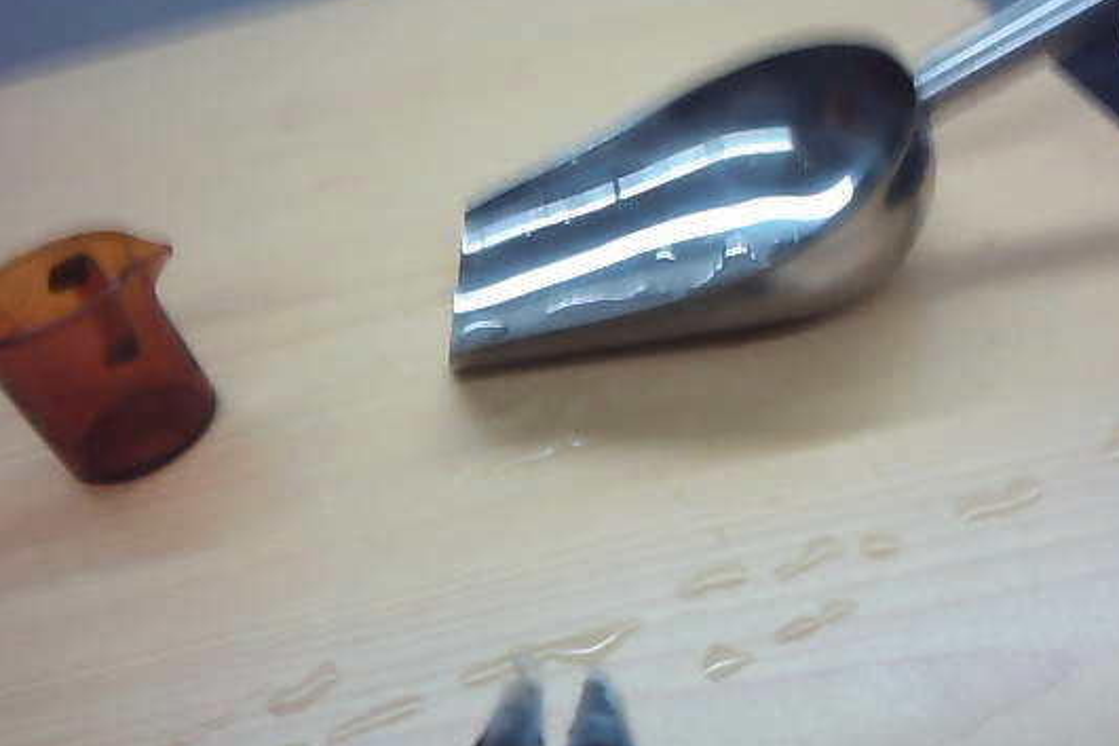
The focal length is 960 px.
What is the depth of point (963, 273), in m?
0.307
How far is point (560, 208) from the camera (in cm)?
34.2
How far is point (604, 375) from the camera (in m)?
0.304
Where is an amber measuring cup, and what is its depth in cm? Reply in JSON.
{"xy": [89, 360], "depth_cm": 28.6}
